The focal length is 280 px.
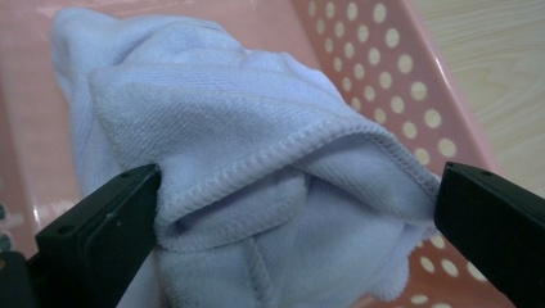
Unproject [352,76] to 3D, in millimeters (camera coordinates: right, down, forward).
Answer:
(49, -48, 172)

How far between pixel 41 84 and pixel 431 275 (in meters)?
0.25

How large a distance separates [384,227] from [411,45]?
0.09m

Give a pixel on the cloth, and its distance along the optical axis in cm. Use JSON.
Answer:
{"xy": [225, 109], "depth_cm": 7.3}

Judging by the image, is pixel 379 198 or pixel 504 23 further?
pixel 504 23

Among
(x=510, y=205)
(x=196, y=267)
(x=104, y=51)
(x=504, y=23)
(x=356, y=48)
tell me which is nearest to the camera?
(x=510, y=205)

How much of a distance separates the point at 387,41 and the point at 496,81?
17.6 cm

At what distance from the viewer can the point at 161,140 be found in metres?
0.08

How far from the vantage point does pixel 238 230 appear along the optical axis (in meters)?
0.08

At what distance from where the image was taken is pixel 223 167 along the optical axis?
0.256ft

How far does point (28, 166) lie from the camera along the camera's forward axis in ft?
0.50

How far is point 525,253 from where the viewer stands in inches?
2.41

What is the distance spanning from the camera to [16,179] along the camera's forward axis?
0.476ft

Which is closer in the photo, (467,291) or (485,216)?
(485,216)

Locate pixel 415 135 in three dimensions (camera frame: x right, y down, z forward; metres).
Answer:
(0.072, -0.010, 0.141)

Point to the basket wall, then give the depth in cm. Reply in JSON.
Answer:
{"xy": [397, 77], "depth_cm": 14.1}

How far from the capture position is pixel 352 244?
9.3 centimetres

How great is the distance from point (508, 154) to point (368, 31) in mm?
175

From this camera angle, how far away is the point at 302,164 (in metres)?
0.08
